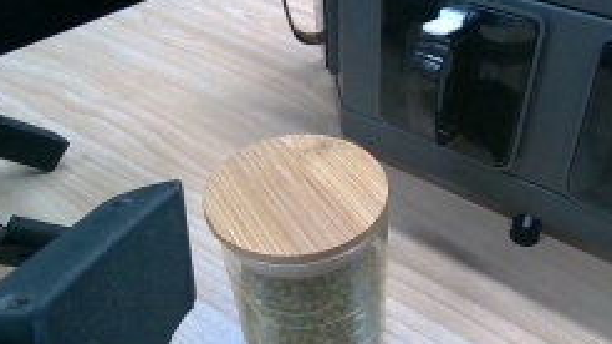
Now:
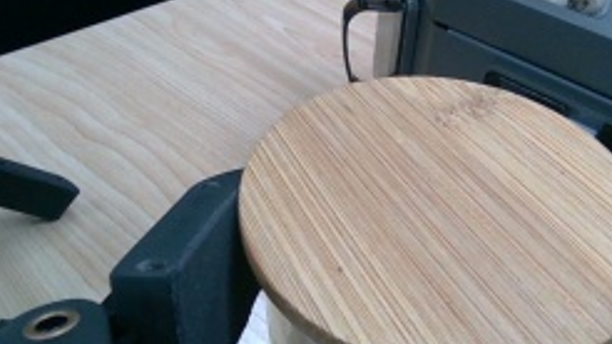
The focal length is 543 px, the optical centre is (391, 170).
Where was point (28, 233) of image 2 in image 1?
[29, 181]
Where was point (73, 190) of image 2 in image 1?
[64, 143]
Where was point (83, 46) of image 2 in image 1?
[65, 44]
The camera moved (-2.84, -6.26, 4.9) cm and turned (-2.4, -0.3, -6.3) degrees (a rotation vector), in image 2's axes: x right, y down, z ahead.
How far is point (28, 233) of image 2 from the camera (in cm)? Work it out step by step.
Match in image 1: (29, 181)
Lens distortion: small
Without the rotation = (29, 181) rotated by (2.4, 0.3, 6.3) degrees = (35, 119)
Parallax in y = 119 - 233 = -114 px
Pixels from centre = 119 - 170 = -51 px
Depth = (focal length · move down - pixels from centre · move ahead) / parallax = (543 · (-6.26) - (-51) · 4.9) / (-114) = (-3399.18 - (-249.9)) / (-114) = -3149.28 / (-114) = 27.6 cm
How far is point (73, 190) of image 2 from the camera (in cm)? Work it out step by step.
Match in image 1: (64, 143)
Lens distortion: small
Without the rotation = (64, 143) rotated by (2.4, 0.3, 6.3) degrees = (73, 85)
Parallax in y = 85 - 190 = -105 px
Pixels from centre = 85 - 170 = -85 px
Depth = (focal length · move down - pixels from centre · move ahead) / parallax = (543 · (-6.26) - (-85) · 4.9) / (-105) = (-3399.18 - (-416.5)) / (-105) = -2982.68 / (-105) = 28.4 cm
